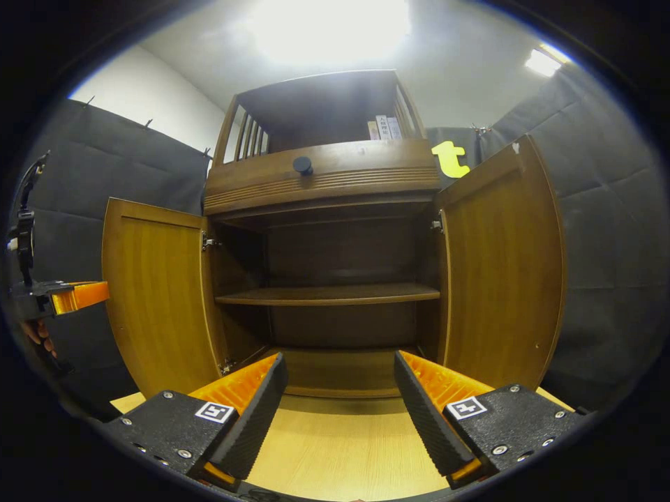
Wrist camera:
- what depth is point [423, 388] at
(Unit: cm)
- 9.4 cm
- How far would I have to move to get from point [335, 114] to point [306, 268] in a straight line in cm?
- 69.7 cm
- please estimate depth for point [306, 268]
(Unit: cm)
- 81.5 cm
- Please tell me the depth of point [380, 173] as seen from the camera. (Unit: cm)
- 44.2 cm
- Looking at this photo, what's the depth of point [456, 107] in cm?
- 103.7 cm
- Camera-to-point [490, 395] range in cm?
- 5.9 cm
